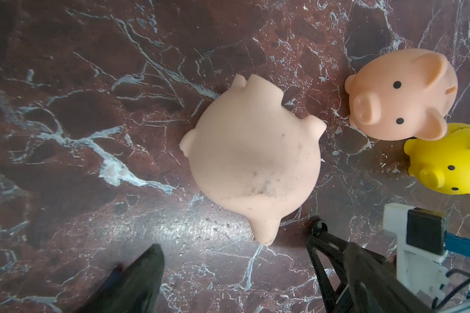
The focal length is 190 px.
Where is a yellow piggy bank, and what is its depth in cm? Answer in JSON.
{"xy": [454, 164], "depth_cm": 28.3}
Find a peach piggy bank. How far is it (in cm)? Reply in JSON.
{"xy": [403, 89], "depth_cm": 20.1}
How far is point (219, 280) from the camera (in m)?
0.23
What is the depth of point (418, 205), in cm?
39.6
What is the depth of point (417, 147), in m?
0.33
